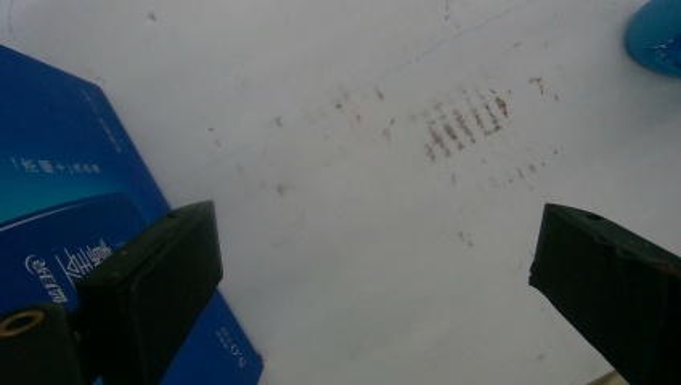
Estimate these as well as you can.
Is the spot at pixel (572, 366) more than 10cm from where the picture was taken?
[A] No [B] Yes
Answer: [B]
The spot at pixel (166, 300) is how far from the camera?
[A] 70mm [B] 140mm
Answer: [A]
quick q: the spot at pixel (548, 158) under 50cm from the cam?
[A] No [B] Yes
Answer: [B]
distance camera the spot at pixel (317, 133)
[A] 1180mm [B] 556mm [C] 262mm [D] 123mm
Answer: [C]
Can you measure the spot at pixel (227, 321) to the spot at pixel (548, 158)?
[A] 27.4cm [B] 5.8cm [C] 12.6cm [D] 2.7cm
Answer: [A]
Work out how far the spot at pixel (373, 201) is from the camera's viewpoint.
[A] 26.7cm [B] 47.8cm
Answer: [A]
